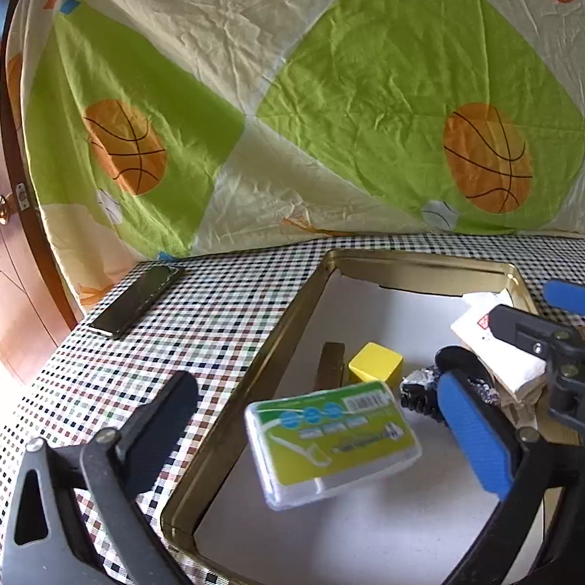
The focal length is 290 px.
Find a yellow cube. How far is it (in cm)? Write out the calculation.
Position in the image: (374, 363)
Opposite edges: (352, 358), (401, 369)
Span in pixels = sqrt((401 - 352)^2 + (369 - 358)^2) = 50 px
Physical span: about 3.5 cm
Distance = focal length * physical span / span in pixels = 290 * 3.5 / 50 = 20.3 cm
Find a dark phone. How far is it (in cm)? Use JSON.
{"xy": [148, 287], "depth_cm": 36.2}
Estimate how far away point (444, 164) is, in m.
0.332
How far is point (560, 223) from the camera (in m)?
0.363
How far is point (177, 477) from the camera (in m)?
0.150
